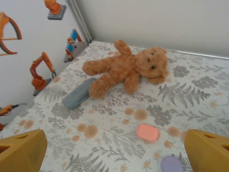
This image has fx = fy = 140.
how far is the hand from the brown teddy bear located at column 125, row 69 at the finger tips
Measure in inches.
Measured from the fingertips, the brown teddy bear located at column 125, row 69 is 17.3 inches away.

